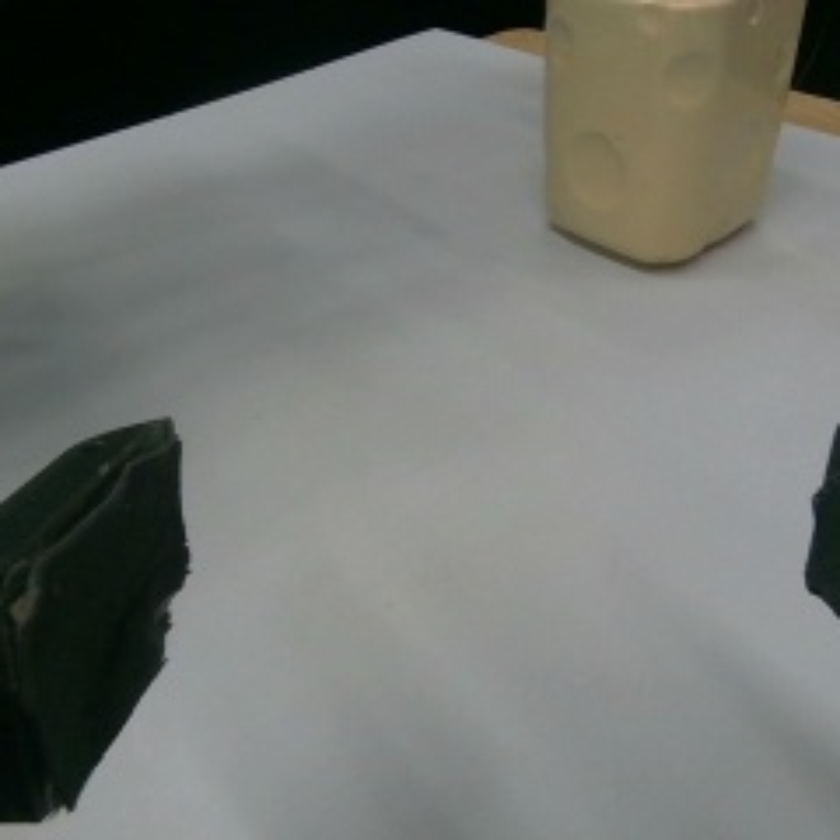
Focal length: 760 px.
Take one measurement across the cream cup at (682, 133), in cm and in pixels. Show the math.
Real size ~ 9.8 cm
Edge pixels: (544, 133), (778, 133)
Size in the image = 778 - 544 = 234 px
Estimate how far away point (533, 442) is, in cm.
26.3
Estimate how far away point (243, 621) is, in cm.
22.0
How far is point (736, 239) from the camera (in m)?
0.35
